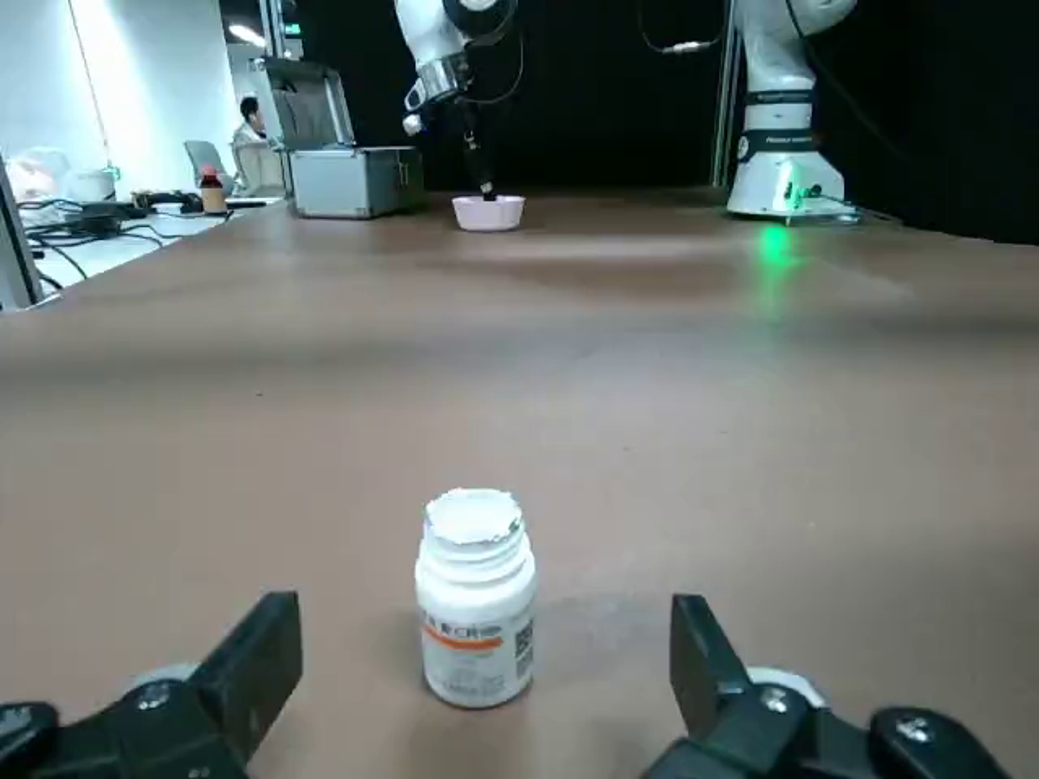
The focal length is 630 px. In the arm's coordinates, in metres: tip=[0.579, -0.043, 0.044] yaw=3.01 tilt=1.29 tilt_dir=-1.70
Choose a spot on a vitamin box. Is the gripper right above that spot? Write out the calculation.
Vitamin box: pixel (474, 601)
Spot straight below the gripper: (497, 726)
Offset right in the picture ≈ -0.004 m
Offset up in the picture ≈ 0.007 m
Picture right, in the arm's axes = (cos(yaw), sin(yaw)) = (cos(3.01), sin(3.01)) = (-0.991, 0.131)
Picture up, in the arm's axes = (-sin(yaw), cos(yaw)) = (-0.131, -0.991)
Move = offset right × picture right + offset up × picture up = -0.004 × (-0.991, 0.131) + 0.007 × (-0.131, -0.991) = (0.003, -0.007) m
Goal = tip + move = (0.579, -0.043) + (0.003, -0.007) = (0.582, -0.050) m
Length of the move = √(0.003² + (-0.007)²) = 0.008 m
Lined up (within 0.02 m)? 0.008 < 0.02, so yes
